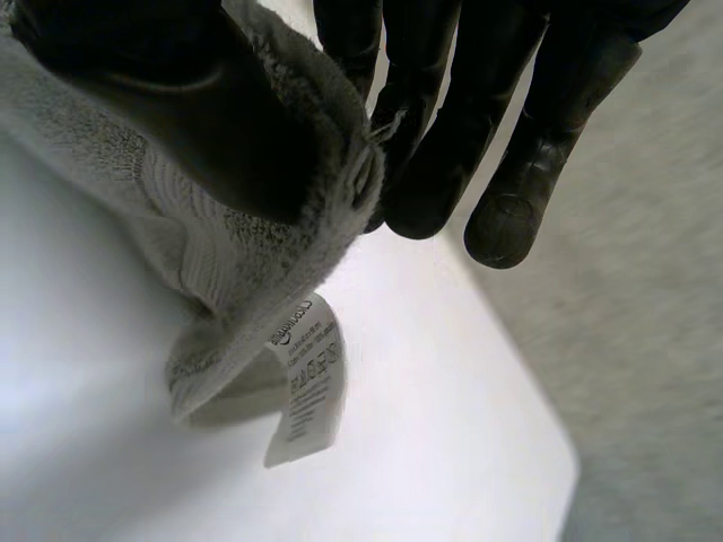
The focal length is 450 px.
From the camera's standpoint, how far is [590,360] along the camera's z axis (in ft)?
2.25

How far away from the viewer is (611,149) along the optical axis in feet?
2.05

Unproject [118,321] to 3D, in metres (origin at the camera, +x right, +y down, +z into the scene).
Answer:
(-0.173, 0.039, 0.320)

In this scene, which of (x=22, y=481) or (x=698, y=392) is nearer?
(x=22, y=481)

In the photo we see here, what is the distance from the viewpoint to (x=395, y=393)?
48.8 cm

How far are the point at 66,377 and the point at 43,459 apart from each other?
49mm

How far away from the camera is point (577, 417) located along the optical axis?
0.71 meters

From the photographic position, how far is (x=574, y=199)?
0.66m

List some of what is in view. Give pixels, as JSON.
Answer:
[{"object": "care label", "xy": [306, 385]}]

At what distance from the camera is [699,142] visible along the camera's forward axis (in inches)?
22.23

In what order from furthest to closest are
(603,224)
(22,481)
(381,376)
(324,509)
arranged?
(603,224), (381,376), (324,509), (22,481)

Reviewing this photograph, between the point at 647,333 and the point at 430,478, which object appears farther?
the point at 647,333

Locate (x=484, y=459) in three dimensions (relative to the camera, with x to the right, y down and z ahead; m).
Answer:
(0.154, 0.233, 0.537)

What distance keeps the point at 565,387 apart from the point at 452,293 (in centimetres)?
24.5

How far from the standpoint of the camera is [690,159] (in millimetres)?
573

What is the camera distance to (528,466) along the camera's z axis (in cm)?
60.4

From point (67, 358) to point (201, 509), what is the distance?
5.30 inches

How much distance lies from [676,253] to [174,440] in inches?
25.38
